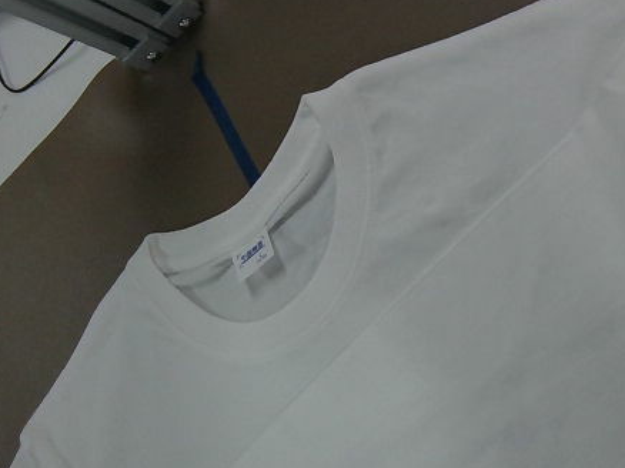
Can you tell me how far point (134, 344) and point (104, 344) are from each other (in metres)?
0.029

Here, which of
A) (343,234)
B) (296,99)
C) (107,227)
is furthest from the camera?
(107,227)

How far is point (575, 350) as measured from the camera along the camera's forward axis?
313 millimetres

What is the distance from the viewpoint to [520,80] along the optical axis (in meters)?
0.339

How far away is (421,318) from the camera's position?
14.01 inches

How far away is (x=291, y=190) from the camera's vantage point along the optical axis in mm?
406

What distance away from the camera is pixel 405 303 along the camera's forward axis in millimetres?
362

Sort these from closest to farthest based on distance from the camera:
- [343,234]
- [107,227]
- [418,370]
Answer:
1. [418,370]
2. [343,234]
3. [107,227]

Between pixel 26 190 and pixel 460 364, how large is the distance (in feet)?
1.225

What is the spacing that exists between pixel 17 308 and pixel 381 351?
31.5cm

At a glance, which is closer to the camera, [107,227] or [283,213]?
[283,213]

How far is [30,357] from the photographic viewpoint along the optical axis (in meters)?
0.521

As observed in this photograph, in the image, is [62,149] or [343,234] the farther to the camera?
[62,149]

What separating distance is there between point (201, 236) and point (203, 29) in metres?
0.140

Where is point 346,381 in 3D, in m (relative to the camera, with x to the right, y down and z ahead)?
(0.019, 0.085, 0.376)

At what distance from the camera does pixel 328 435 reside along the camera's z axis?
37.9cm

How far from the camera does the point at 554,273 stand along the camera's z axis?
32.2cm

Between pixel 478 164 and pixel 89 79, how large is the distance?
0.464m

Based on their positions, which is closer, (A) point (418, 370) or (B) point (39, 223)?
(A) point (418, 370)

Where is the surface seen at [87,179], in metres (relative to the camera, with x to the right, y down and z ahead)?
(-0.166, -0.041, 0.502)

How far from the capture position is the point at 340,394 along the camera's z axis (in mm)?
378

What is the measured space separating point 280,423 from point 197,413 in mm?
64

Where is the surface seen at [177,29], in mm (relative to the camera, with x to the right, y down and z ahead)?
(-90, -137, 450)
